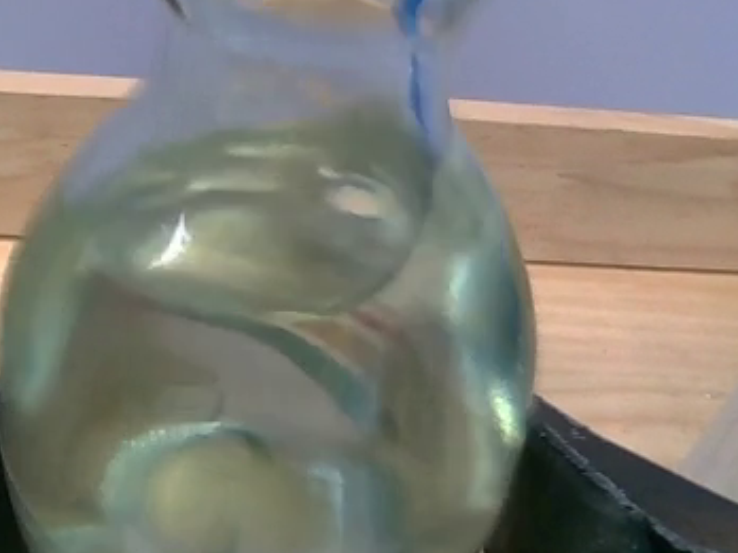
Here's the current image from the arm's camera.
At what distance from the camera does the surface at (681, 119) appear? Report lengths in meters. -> 0.268 meters
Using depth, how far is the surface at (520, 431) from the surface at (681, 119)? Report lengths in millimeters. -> 182 millimeters
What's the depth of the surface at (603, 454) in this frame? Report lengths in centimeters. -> 10.3 centimeters
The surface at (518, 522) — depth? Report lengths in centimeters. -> 11.8 centimeters
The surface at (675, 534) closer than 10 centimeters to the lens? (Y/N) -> Y
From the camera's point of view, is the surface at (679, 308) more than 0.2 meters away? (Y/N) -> Y
